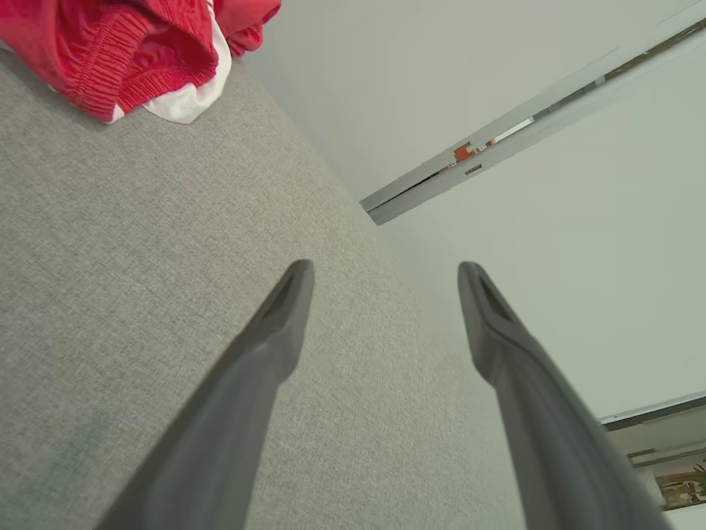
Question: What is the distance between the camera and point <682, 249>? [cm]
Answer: About 73.1cm.

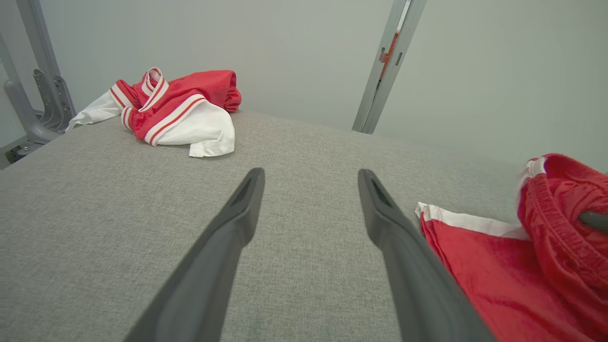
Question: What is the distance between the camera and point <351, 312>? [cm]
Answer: About 17.8cm.

